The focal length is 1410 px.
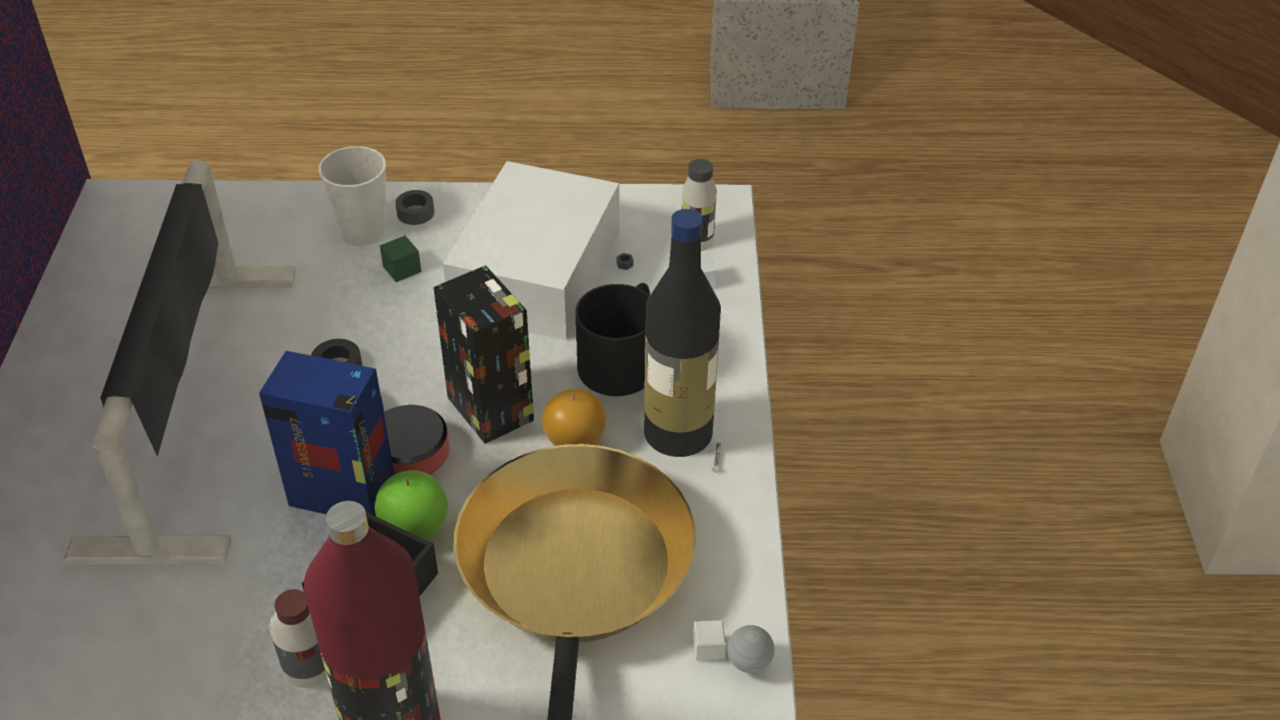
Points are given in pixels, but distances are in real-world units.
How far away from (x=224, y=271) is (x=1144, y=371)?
78.98 inches

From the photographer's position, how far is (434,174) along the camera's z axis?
11.203ft

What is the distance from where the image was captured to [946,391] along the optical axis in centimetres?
291.1

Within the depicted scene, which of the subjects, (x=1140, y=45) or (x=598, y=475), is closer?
(x=598, y=475)

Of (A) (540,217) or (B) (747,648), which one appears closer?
(B) (747,648)

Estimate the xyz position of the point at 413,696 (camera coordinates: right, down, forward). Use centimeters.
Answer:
(-19.2, 28.6, 119.8)

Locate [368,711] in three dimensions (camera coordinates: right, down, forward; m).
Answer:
(-0.228, 0.296, 1.187)

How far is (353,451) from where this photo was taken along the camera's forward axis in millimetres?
1380

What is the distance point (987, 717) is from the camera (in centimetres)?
237.3

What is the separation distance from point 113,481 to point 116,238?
1.794ft

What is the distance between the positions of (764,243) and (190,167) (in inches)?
72.14

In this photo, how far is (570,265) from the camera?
5.345 ft

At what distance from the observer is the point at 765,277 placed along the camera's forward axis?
10.361ft

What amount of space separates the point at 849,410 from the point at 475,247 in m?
1.389

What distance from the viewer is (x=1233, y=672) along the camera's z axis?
2.439 metres

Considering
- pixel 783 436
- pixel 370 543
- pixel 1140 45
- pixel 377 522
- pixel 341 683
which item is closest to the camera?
pixel 370 543

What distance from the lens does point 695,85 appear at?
369.2 cm
